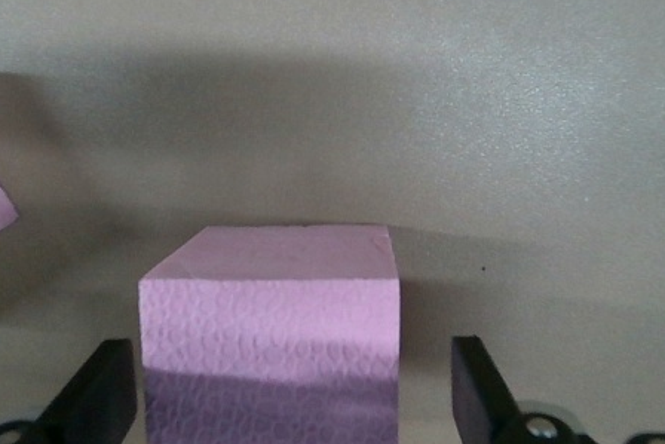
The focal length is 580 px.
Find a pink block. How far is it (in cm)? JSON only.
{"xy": [270, 324], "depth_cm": 13.4}
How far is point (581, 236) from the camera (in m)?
0.188
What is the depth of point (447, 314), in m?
0.191
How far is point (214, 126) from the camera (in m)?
0.190
